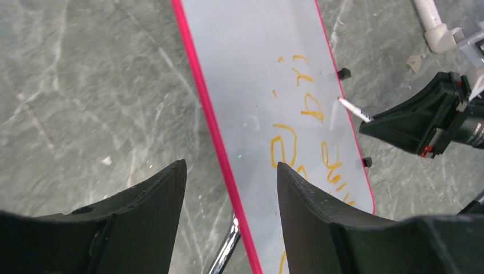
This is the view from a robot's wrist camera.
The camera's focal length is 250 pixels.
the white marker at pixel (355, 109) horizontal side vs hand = right
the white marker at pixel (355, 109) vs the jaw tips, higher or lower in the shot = higher
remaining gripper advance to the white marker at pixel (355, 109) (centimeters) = 19.9
